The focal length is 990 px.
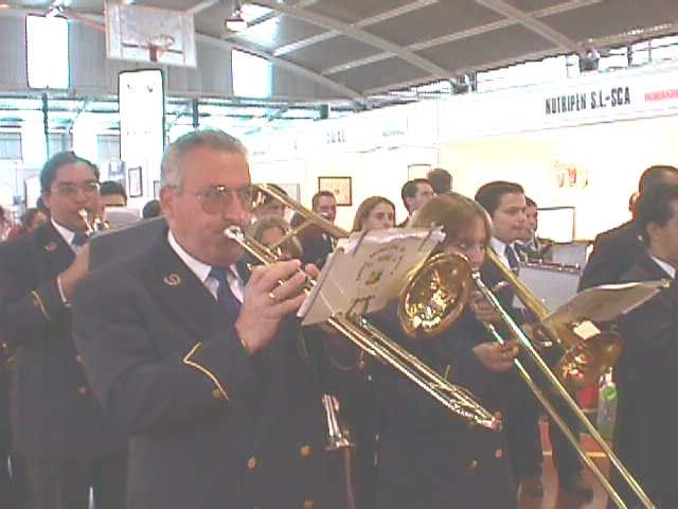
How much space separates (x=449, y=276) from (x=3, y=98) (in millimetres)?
18273

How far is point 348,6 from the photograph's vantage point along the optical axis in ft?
57.5

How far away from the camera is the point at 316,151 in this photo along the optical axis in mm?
14375

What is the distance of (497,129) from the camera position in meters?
11.0

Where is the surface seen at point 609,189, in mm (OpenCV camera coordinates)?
(2996, -721, 10953)

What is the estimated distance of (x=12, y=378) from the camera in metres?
4.20

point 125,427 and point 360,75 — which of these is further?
point 360,75

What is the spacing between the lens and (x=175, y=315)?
2080mm

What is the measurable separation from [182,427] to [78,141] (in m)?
20.3

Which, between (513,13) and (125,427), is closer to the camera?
(125,427)

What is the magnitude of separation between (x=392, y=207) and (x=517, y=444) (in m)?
1.75

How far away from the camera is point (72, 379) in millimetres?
3359

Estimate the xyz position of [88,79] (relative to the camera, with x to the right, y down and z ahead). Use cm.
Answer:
(-499, -349, 1969)

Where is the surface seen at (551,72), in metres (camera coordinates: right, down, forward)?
(3.87, -3.31, 18.02)

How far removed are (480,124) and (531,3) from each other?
5172mm

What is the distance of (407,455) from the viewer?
2631mm

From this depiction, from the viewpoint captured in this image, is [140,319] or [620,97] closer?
[140,319]

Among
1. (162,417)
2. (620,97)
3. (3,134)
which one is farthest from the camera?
(3,134)

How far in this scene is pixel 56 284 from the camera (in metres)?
3.09

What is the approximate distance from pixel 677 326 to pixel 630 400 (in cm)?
38

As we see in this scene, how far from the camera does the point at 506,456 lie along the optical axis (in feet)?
9.12

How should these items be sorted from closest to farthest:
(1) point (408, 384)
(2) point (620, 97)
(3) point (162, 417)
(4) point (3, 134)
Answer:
(3) point (162, 417) < (1) point (408, 384) < (2) point (620, 97) < (4) point (3, 134)

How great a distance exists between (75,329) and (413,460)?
985 mm
